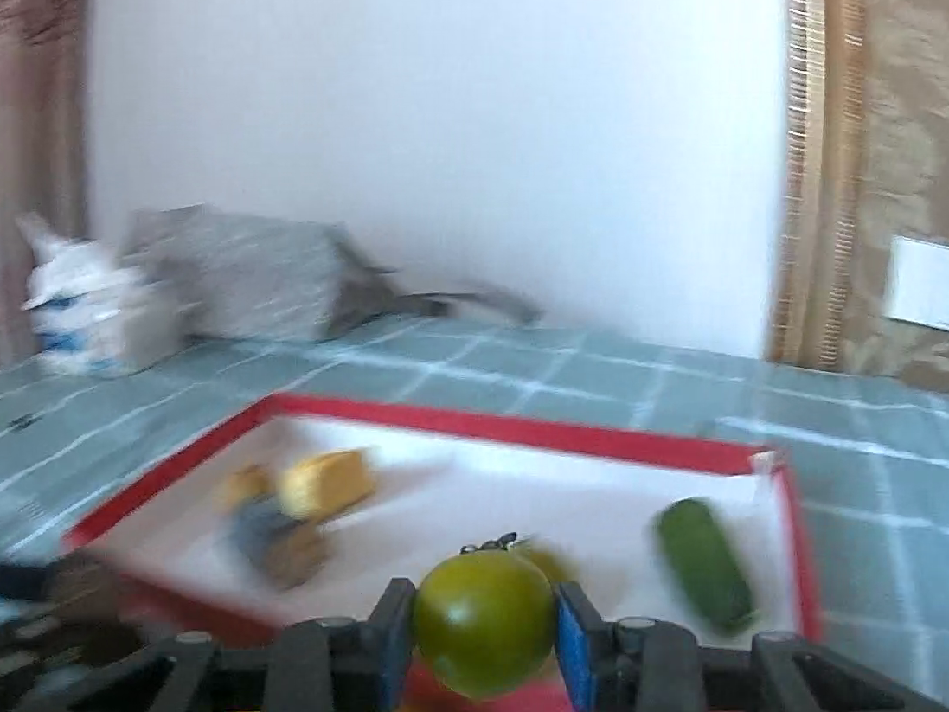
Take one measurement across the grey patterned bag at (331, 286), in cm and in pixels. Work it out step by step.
Physical size ≈ 10.7 cm
Edges: (323, 339), (340, 228)
Size in the image = √((340 - 323)² + (339 - 228)²) = 112 px
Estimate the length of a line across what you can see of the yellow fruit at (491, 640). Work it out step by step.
Physical size ≈ 3.1 cm
Edges: (465, 553), (506, 691)
Size in the image = √((506 - 465)² + (691 - 553)²) = 144 px
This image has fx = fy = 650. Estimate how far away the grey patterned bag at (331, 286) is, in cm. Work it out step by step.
Depth = focal length × physical size / size in the image = 650 × 10.7 / 112 = 62.1 cm
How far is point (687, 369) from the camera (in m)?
0.569
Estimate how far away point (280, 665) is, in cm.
8.1
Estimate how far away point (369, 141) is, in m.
0.837
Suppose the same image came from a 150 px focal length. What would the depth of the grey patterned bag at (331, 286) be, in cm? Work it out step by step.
Depth = focal length × physical size / size in the image = 150 × 10.7 / 112 = 14.3 cm
